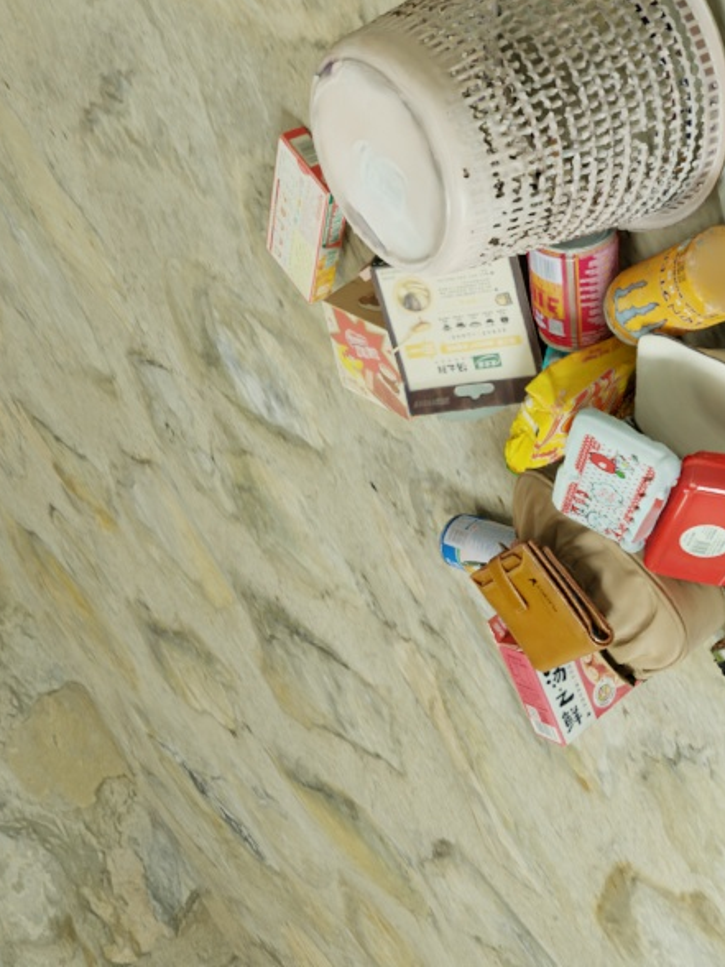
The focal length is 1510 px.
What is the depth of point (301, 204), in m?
1.33
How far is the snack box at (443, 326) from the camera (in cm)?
113.9
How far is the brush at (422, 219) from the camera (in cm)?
117.4
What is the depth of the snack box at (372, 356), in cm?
130.1
